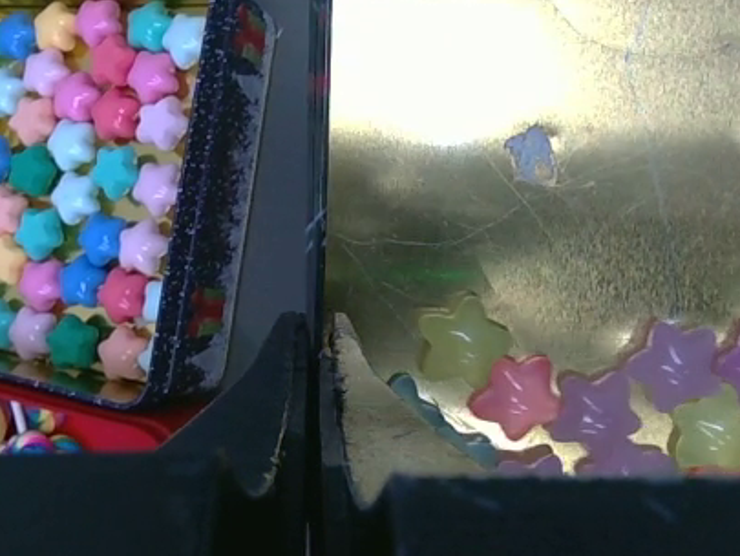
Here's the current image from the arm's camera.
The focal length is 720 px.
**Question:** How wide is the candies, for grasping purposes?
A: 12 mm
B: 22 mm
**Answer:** B: 22 mm

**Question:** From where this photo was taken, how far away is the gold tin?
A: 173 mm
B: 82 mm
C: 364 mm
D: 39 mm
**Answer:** A: 173 mm

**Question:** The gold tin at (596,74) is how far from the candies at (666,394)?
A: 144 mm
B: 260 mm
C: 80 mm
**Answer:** C: 80 mm

